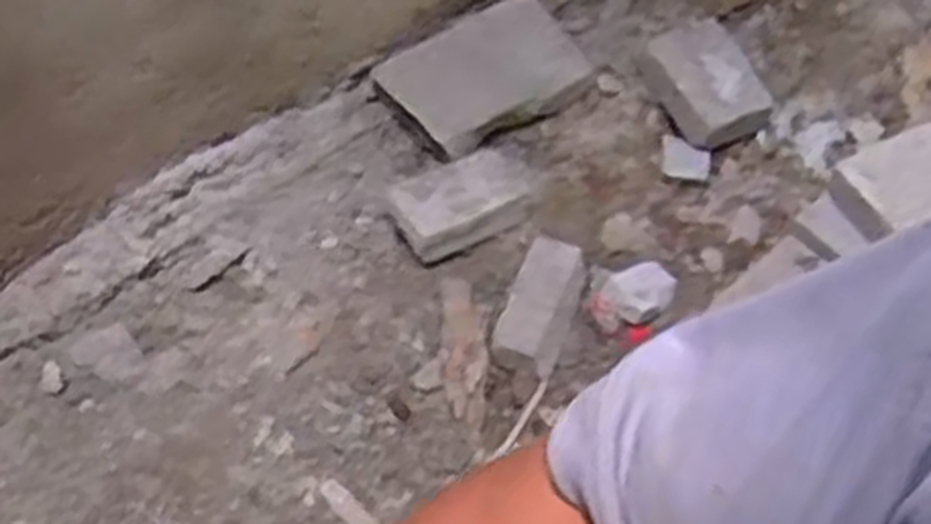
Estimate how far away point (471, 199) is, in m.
1.709
